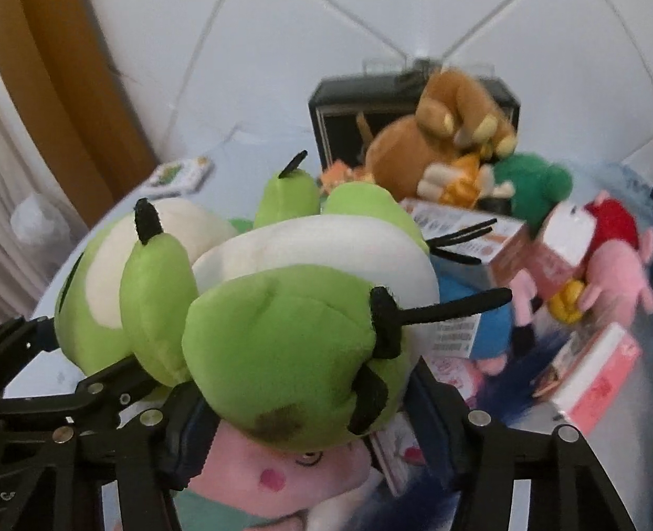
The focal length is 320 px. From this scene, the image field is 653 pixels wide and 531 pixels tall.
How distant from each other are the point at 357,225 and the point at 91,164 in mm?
942

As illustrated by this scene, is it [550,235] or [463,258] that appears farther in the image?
[550,235]

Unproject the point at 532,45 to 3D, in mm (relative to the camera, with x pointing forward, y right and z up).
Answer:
(387, 370, 390)

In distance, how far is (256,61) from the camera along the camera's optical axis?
56.8 cm

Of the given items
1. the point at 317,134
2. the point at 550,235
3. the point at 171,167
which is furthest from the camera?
the point at 171,167

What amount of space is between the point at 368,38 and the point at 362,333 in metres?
0.59

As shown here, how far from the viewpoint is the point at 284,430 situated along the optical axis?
88 mm

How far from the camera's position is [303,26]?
1.610 feet

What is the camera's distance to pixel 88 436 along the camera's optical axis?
0.207 feet

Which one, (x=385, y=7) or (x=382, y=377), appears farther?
(x=385, y=7)

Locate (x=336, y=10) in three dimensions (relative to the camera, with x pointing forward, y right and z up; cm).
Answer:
(45.2, 2.2, 46.1)

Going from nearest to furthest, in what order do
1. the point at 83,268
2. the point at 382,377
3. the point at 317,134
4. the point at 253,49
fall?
the point at 382,377
the point at 83,268
the point at 317,134
the point at 253,49

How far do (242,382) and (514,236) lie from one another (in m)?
0.18

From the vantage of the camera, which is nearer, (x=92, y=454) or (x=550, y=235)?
(x=92, y=454)

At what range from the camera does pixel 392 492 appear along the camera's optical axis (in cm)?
21.6

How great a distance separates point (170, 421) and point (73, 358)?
9.3 cm

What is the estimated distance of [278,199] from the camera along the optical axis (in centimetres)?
16.4

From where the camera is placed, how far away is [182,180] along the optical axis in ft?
2.04

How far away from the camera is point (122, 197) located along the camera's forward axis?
2.651 ft

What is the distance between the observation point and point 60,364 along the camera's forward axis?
1.273 feet

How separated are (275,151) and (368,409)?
66.5 centimetres

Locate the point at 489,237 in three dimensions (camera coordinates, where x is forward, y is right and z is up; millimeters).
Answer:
(192, 107, 19)

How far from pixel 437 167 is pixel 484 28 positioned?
38.0 centimetres
